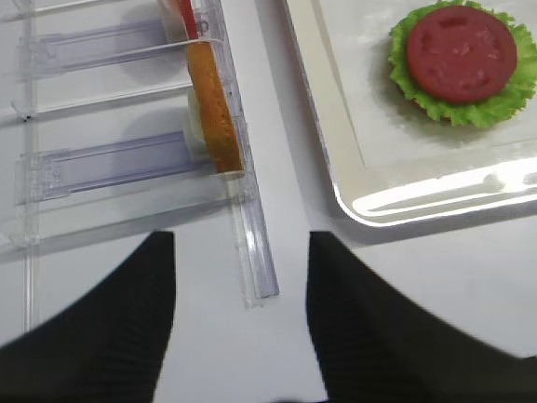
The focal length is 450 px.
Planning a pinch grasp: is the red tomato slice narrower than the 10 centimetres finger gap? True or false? True.
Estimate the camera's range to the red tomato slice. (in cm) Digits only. 35.4
